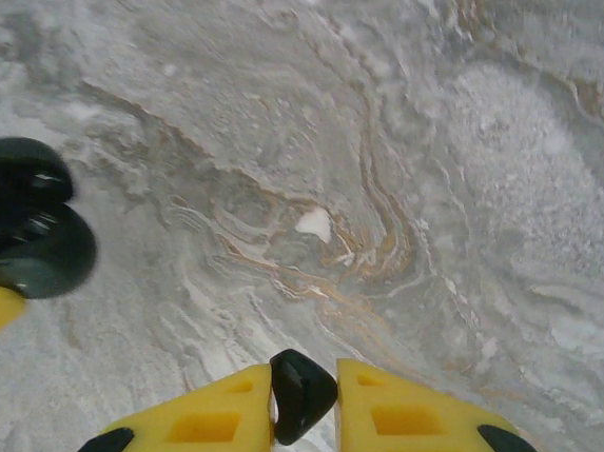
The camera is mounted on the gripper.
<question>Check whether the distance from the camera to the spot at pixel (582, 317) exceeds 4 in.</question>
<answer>Yes.</answer>
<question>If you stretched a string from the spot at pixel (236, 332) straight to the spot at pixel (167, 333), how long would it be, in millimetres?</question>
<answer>44 mm.</answer>
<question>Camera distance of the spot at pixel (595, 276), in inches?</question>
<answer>7.1 in.</answer>
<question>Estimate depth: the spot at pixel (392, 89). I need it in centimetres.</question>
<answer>24.5 cm.</answer>
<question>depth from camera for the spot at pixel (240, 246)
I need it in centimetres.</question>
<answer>24.0 cm.</answer>
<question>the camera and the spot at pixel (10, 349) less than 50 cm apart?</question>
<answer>Yes.</answer>
